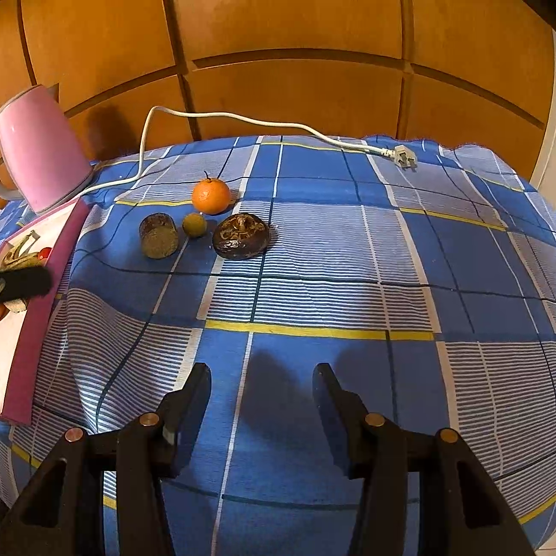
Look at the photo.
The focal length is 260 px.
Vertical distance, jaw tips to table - 2.6 centimeters
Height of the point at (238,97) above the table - 7.3 centimeters
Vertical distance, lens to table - 15.2 centimeters
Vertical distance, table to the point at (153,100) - 10.0 centimeters
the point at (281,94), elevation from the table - 7.3 centimeters
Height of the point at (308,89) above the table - 8.3 centimeters
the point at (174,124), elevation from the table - 3.9 centimeters
